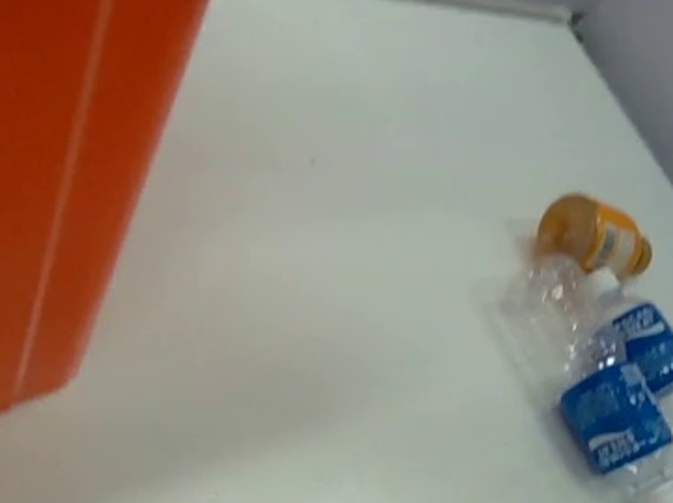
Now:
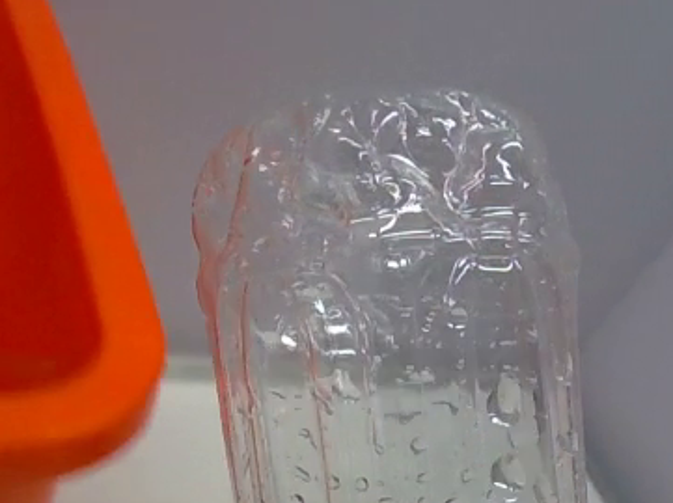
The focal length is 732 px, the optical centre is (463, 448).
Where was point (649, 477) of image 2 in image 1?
out of view
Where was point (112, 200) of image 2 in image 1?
out of view
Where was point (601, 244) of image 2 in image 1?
out of view
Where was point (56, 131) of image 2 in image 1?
out of view
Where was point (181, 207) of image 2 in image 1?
out of view
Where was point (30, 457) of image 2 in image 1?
out of view
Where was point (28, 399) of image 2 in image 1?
out of view
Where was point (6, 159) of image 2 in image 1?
out of view
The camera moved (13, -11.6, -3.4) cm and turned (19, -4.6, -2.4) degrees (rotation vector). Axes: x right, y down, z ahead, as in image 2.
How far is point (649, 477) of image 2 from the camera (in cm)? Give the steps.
In image 1: out of view, so can't triangulate
Depth by eye ≈ 92.5 cm
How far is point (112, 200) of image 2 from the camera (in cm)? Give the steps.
In image 1: out of view, so can't triangulate
Depth by eye ≈ 24.4 cm
